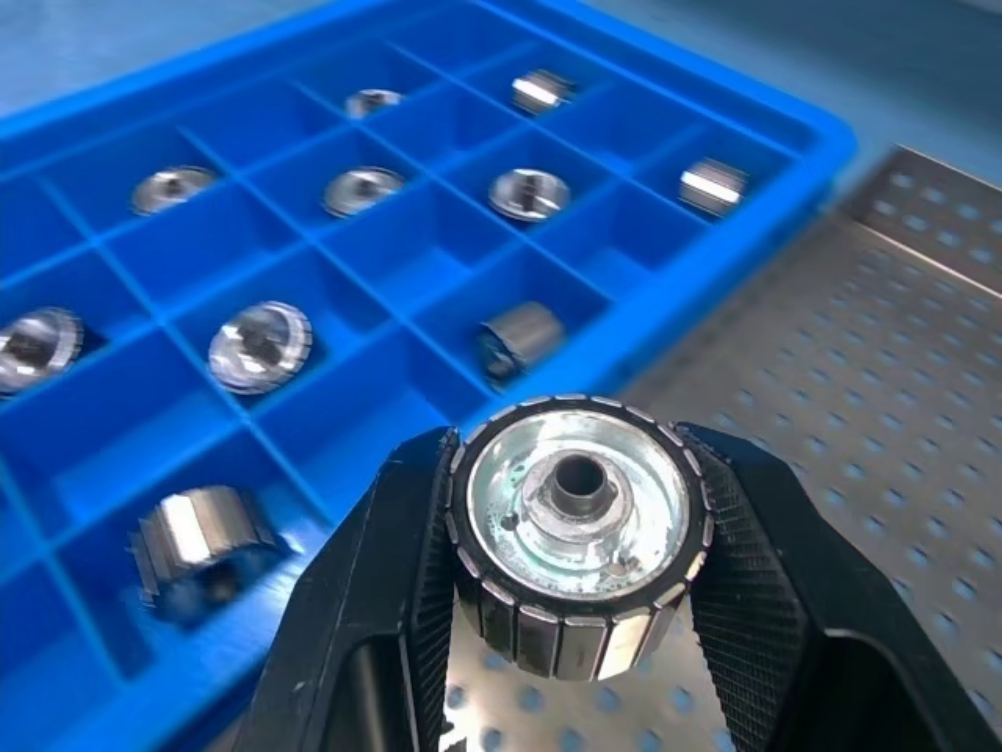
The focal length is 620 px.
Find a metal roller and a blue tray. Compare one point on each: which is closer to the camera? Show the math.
Metal roller: pixel (580, 524), depth ~ 7.8 cm
Blue tray: pixel (113, 267), depth ~ 22.1 cm
Compare the depths: 7.8 < 22.1
Closer: metal roller
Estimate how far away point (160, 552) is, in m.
0.164
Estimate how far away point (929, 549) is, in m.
0.209
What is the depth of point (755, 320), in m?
0.262
